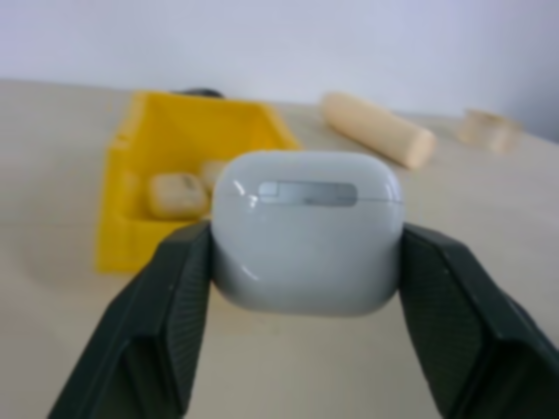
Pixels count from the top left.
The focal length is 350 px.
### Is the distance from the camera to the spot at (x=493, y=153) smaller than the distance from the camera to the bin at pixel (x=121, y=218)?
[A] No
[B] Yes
A

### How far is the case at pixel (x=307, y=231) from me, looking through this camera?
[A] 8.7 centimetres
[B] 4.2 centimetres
A

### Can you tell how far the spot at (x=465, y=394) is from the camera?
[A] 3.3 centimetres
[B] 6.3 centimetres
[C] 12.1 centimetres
B

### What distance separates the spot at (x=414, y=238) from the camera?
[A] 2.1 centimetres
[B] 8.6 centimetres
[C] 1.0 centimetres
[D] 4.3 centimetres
B

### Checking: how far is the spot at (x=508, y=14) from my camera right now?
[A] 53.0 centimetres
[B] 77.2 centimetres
B

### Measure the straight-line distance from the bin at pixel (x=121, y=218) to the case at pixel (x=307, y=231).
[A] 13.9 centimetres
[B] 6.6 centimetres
A

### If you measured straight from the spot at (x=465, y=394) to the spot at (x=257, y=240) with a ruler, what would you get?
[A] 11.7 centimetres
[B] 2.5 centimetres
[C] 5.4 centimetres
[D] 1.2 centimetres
C

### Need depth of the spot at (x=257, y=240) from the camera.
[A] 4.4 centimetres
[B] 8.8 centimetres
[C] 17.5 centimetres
B

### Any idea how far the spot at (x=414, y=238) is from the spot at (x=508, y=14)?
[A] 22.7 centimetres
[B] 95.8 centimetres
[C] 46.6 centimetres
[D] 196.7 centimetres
B

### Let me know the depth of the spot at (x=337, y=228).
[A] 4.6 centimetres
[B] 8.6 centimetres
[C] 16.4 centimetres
B

